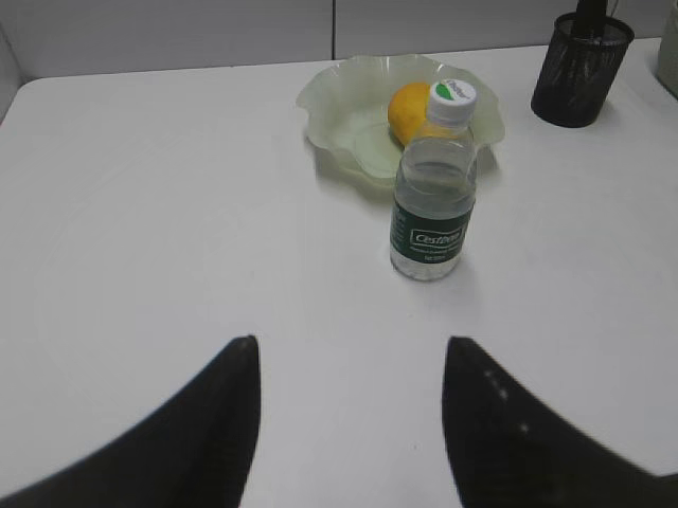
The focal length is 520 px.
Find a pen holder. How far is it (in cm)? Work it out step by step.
Location: (580, 68)
Endpoints: (545, 59), (613, 80)
Apparent span = √((613 - 545)² + (80 - 59)²) = 71 px
True span ≈ 7.5 cm
Depth = focal length · true span / apparent span = 520 · 7.5 / 71 = 54.9 cm
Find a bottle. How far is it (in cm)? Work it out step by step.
Location: (434, 196)
Endpoints: (398, 176), (475, 183)
Apparent span = √((475 - 398)² + (183 - 176)²) = 77 px
True span ≈ 5.7 cm
Depth = focal length · true span / apparent span = 520 · 5.7 / 77 = 38.5 cm
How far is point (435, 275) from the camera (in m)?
0.441
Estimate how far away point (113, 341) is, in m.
0.402
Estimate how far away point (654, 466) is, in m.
0.344
